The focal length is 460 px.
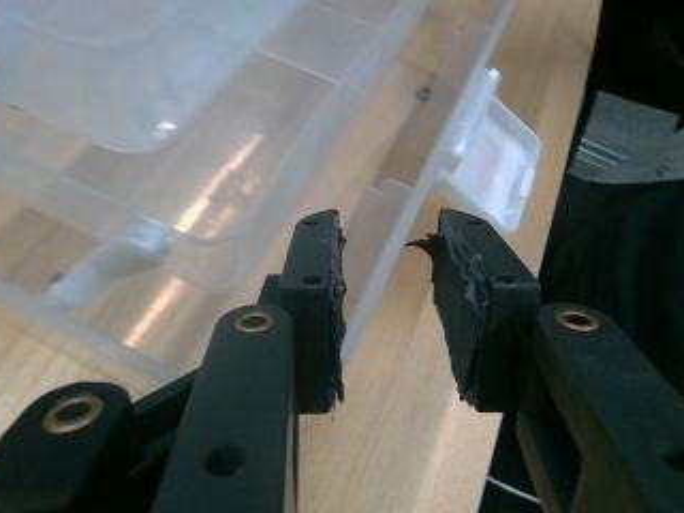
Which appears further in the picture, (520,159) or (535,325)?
(520,159)

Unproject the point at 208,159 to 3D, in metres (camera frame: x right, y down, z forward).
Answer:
(-0.085, -0.063, 0.299)

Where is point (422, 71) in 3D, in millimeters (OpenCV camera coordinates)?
(65, -149, 371)

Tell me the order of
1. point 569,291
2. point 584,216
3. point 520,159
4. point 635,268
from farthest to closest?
point 584,216 > point 569,291 > point 635,268 > point 520,159

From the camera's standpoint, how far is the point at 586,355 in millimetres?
66

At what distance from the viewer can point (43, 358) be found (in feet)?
0.74

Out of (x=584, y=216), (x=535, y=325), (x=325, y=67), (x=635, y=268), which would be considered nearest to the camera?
(x=535, y=325)

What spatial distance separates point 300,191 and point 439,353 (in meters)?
0.13

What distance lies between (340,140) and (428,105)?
0.08 meters

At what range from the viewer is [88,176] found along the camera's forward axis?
0.28 metres

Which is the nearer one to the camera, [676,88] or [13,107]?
[13,107]

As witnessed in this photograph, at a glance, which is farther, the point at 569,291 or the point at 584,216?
the point at 584,216

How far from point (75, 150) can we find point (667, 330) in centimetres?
36.1

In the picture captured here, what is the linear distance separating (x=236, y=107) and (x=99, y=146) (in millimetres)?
91

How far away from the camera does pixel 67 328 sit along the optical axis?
23.4cm

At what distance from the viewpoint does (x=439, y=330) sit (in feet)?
0.84

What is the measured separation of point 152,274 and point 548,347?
8.94 inches

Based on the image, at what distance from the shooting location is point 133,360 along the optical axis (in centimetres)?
22.9

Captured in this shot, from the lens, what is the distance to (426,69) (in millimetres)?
373

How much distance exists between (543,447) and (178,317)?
0.20m

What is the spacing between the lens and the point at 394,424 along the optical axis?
228 mm

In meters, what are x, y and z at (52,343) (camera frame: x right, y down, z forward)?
(-0.142, 0.042, 0.229)

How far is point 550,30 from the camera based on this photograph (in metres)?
0.43
